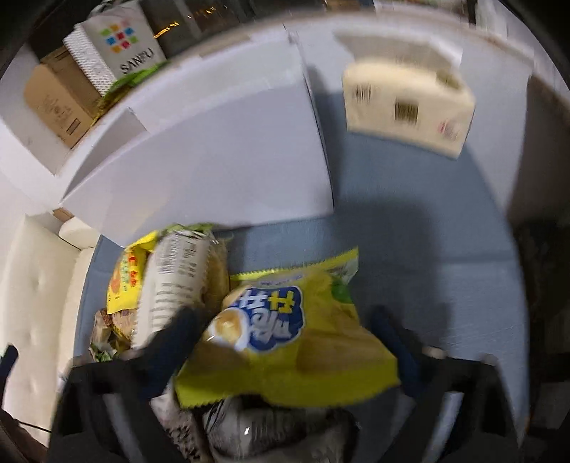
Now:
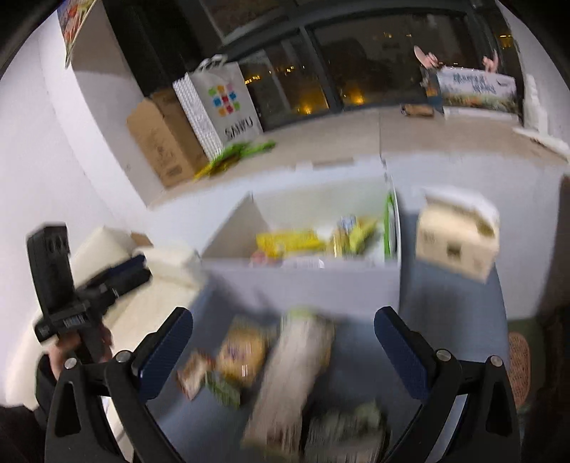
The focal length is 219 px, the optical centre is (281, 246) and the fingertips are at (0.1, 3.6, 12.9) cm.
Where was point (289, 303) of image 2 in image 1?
[175, 217]
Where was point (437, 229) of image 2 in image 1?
[374, 79]
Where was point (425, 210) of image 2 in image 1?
[352, 65]
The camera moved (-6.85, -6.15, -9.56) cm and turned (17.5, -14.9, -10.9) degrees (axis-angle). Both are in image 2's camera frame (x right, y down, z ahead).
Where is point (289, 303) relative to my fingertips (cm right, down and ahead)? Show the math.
In image 1: (175, 217)
Lens distortion: too large to triangulate
Depth by eye ≈ 30.4 cm
Right of the camera ≈ 1.1 cm
Down from the camera ≈ 8.2 cm
Offset = (right, down, depth) − fingertips = (1.1, 8.2, 30.4) − (0.1, 3.6, 12.9) = (1.0, 4.6, 17.5) cm
Is that point where the fingertips would close? no
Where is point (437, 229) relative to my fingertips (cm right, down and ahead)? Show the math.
In image 1: (374, 79)
Lens distortion: too large to triangulate
Depth by eye ≈ 24.5 cm
Right of the camera ≈ 21.6 cm
Down from the camera ≈ -2.3 cm
Offset = (right, down, depth) − fingertips = (21.6, -2.3, 24.5) − (0.1, 3.6, 12.9) = (21.5, -5.9, 11.6) cm
Is that point where the fingertips would close? no
